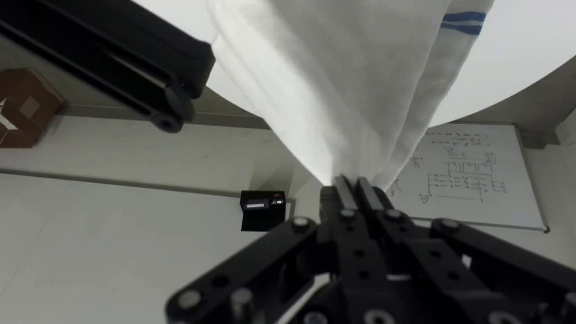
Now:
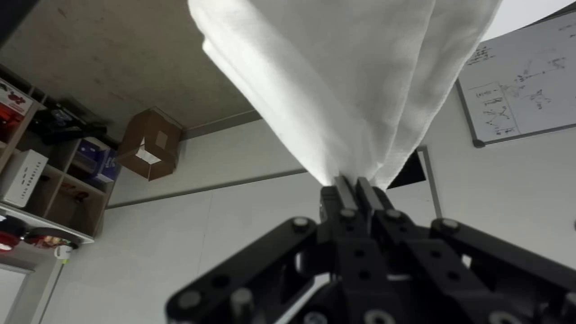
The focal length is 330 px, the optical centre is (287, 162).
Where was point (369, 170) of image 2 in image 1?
moved
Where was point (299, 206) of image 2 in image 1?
[160, 225]
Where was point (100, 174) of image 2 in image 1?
out of view
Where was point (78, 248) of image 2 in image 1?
out of view
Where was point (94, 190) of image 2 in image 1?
out of view
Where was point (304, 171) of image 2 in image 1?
[179, 189]
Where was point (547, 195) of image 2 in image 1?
hidden
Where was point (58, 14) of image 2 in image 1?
out of view
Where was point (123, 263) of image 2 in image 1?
out of view
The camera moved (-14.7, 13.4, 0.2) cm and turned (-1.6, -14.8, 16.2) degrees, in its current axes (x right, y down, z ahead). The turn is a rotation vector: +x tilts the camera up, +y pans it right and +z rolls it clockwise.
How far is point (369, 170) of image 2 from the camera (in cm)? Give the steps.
In image 1: it moved, so can't triangulate
Depth ≈ 16.8 cm
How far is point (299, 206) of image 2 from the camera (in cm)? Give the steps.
In image 1: (160, 225)
Lens distortion: small
Without the rotation = (160, 225) rotated by (1.6, 14.8, -16.2) degrees = (270, 232)
Parallax in x = 270 - 299 = -29 px
Pixels from centre = 270 - 287 = -17 px
Depth = (focal length · move right - pixels from centre · move ahead) / parallax = (330 · (-14.7) - (-17) · 0.2) / (-29) = (-4851 - (-3.4)) / (-29) = -4847.6 / (-29) = 167.2 cm
